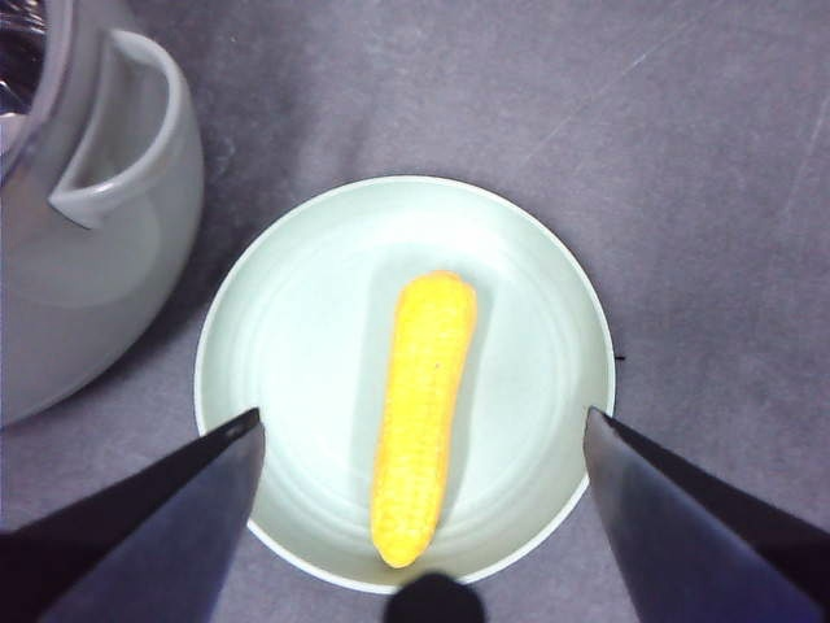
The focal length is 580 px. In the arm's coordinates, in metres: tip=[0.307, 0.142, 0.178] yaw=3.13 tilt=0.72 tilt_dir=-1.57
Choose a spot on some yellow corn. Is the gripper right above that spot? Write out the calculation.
Yellow corn: pixel (423, 409)
Spot straight below the gripper: (425, 469)
Error right in the picture ≈ -0.001 m
Error up in the picture ≈ 0.025 m
Picture right, in the arm's axes = (cos(yaw), sin(yaw)) = (cos(3.13), sin(3.13)) = (-1.000, 0.012)
Picture up, in the arm's axes = (-sin(yaw), cos(yaw)) = (-0.012, -1.000)
Move = error right * picture right + error up * picture up = -0.001 * (-1.000, 0.012) + 0.025 * (-0.012, -1.000) = (0.001, -0.025) m
Target = tip + move = (0.307, 0.142) + (0.001, -0.025) = (0.308, 0.117) m
Length of the move = sqrt(0.001^2 + (-0.025)^2) = 0.025 m
Lined up (within 0.02 m)? 0.025 >= 0.02, so no
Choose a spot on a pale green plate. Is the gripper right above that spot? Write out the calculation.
Pale green plate: pixel (285, 312)
Spot straight below the gripper: (425, 469)
Error right in the picture ≈ -0.075 m
Error up in the picture ≈ 0.082 m
Picture right, in the arm's axes = (cos(yaw), sin(yaw)) = (cos(3.13), sin(3.13)) = (-1.000, 0.012)
Picture up, in the arm's axes = (-sin(yaw), cos(yaw)) = (-0.012, -1.000)
Move = error right * picture right + error up * picture up = -0.075 * (-1.000, 0.012) + 0.082 * (-0.012, -1.000) = (0.074, -0.083) m
Target = tip + move = (0.307, 0.142) + (0.074, -0.083) = (0.381, 0.059) m
Length of the move = sqrt(0.074^2 + (-0.083)^2) = 0.111 m
Lined up (within 0.02 m)? 0.111 >= 0.02, so no
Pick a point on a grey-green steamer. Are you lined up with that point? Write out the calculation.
Grey-green steamer: pixel (91, 221)
Spot straight below the gripper: (425, 469)
Error right in the picture ≈ -0.125 m
Error up in the picture ≈ 0.083 m
Picture right, in the arm's axes = (cos(yaw), sin(yaw)) = (cos(3.13), sin(3.13)) = (-1.000, 0.012)
Picture up, in the arm's axes = (-sin(yaw), cos(yaw)) = (-0.012, -1.000)
Move = error right * picture right + error up * picture up = -0.125 * (-1.000, 0.012) + 0.083 * (-0.012, -1.000) = (0.124, -0.085) m
Target = tip + move = (0.307, 0.142) + (0.124, -0.085) = (0.431, 0.057) m
Length of the move = sqrt(0.124^2 + (-0.085)^2) = 0.150 m
Lined up (within 0.02 m)? 0.150 >= 0.02, so no
